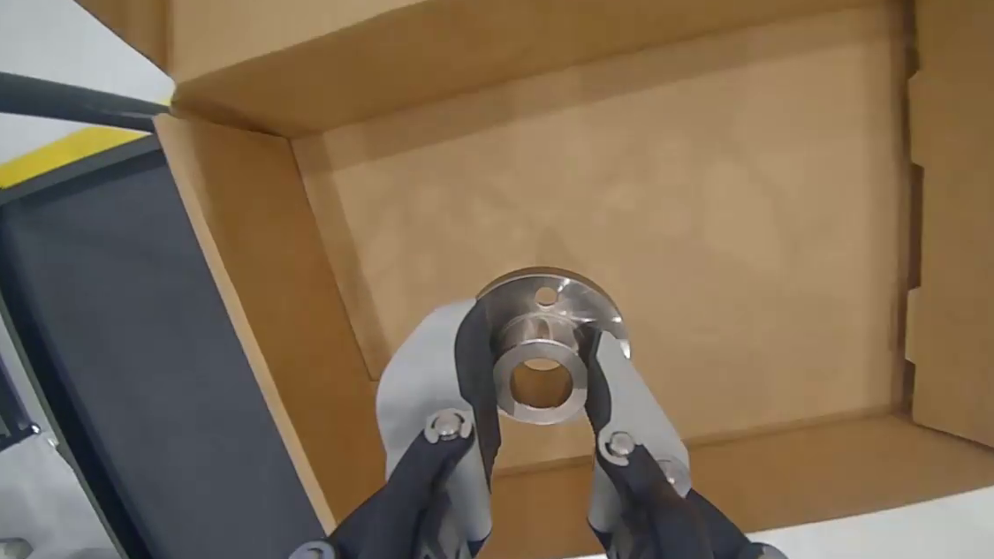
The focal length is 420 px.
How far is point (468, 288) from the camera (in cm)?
21.9
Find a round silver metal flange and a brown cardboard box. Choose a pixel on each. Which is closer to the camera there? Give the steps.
Round silver metal flange: pixel (534, 308), depth ≈ 13.7 cm
Brown cardboard box: pixel (433, 85), depth ≈ 17.6 cm
Depths: 13.7 < 17.6
Closer: round silver metal flange
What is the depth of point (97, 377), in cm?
50.7
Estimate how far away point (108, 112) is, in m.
0.286
